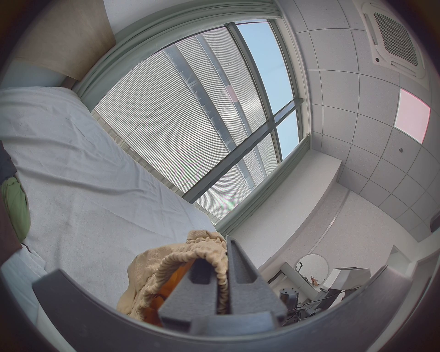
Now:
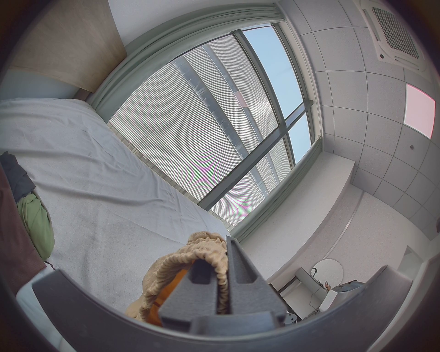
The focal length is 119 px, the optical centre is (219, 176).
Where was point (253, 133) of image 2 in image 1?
[243, 129]
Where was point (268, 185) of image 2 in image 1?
[255, 180]
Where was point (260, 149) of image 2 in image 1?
[247, 144]
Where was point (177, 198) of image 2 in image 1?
[159, 190]
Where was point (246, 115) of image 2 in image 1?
[237, 110]
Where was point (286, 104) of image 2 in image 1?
[276, 101]
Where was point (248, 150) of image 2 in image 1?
[237, 145]
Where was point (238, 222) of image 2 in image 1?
[223, 216]
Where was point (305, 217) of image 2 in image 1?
[290, 213]
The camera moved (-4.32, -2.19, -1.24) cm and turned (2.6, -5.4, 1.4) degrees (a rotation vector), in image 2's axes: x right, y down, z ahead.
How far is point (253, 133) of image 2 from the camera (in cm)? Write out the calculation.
Match in image 1: (243, 129)
Lens distortion: small
With the camera's turn undone = (243, 129) rotated by (-2.6, 5.4, -1.4) degrees = (253, 133)
Shift in x = 253 - 253 = 0 px, too small to triangulate
Depth ≈ 146.6 cm
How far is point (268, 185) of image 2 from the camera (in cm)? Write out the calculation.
Match in image 1: (255, 180)
Lens distortion: small
With the camera's turn undone = (255, 180) rotated by (-2.6, 5.4, -1.4) degrees = (268, 185)
Shift in x = 268 - 268 = 0 px, too small to triangulate
Depth ≈ 186.3 cm
